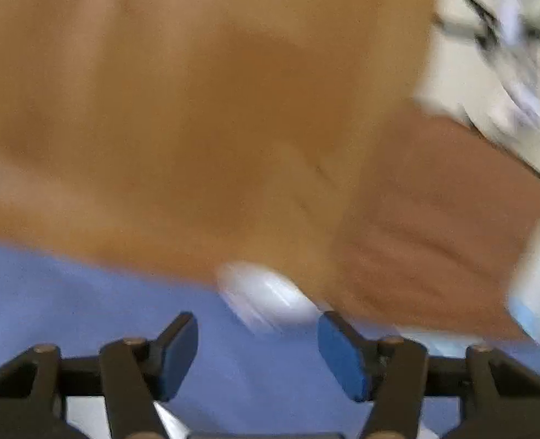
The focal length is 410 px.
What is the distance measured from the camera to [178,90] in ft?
1.514

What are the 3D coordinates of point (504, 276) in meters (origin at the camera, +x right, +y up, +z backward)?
(0.410, -0.098, -0.629)

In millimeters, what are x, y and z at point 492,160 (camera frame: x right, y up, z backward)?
(335, 89, -547)

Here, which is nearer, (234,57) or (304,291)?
(234,57)

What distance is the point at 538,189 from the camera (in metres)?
0.588

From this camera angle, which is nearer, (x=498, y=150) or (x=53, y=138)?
(x=53, y=138)

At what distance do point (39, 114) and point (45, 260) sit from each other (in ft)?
0.595

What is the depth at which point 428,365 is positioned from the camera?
88mm

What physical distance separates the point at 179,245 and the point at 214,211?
61 mm

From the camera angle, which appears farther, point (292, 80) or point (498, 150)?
point (498, 150)

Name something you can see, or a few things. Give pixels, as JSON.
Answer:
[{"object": "white bowl", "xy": [266, 294]}]

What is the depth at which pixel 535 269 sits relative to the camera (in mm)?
676

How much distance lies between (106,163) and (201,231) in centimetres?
14.8

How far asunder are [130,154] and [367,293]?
36.5 cm

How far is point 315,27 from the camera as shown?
1.512ft

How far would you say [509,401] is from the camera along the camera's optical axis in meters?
0.063

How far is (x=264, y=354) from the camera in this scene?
0.367 meters

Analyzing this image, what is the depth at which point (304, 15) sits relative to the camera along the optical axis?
17.88 inches
